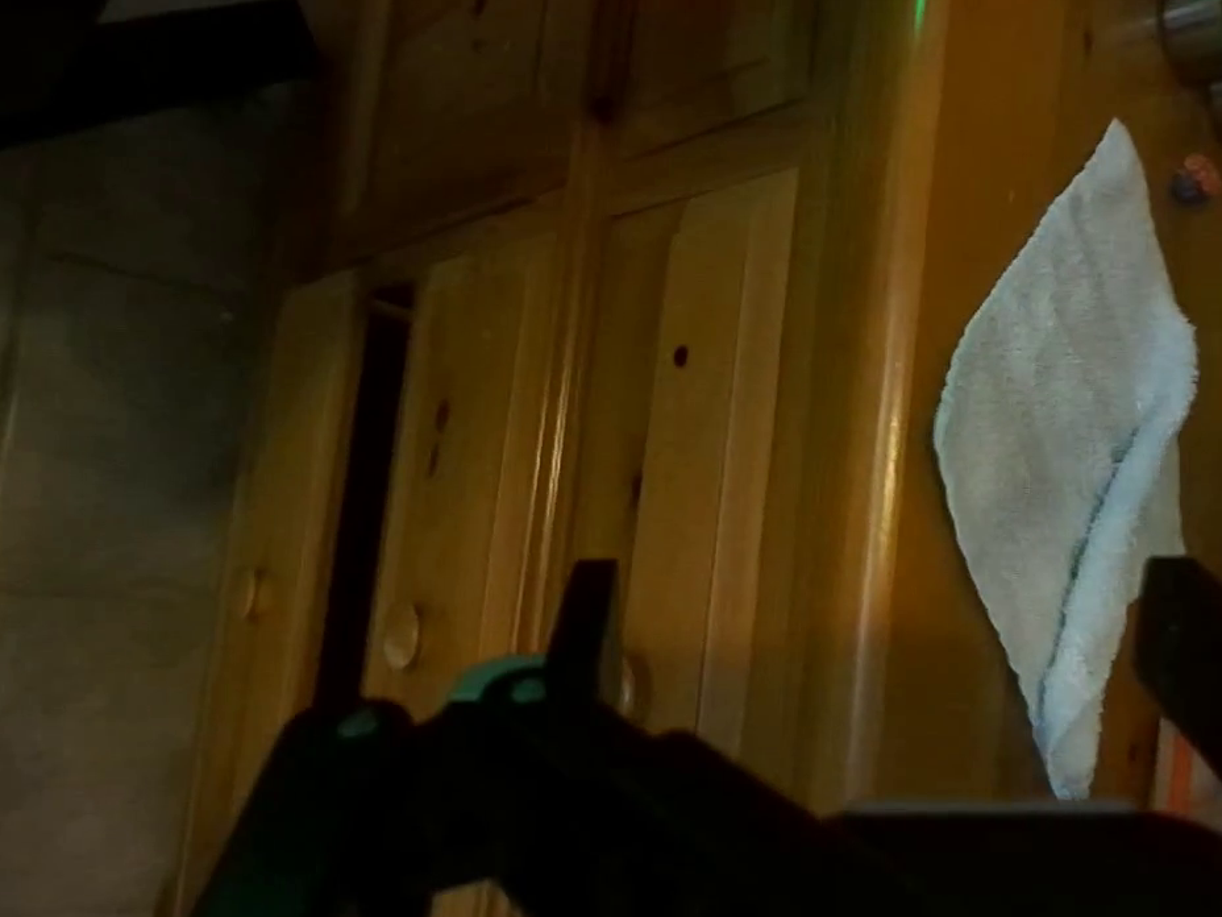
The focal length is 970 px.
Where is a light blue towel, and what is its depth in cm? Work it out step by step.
Pixel: (1044, 397)
Endpoints: (1037, 753), (1085, 163)
Size in pixels = √((1085 - 1037)² + (753 - 163)²) = 592 px
Actual size ≈ 25.1 cm
Depth = focal length · actual size / size in pixels = 970 · 25.1 / 592 = 41.1 cm
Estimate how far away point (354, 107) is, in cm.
92.2
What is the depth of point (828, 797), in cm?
34.0
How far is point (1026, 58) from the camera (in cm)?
39.2
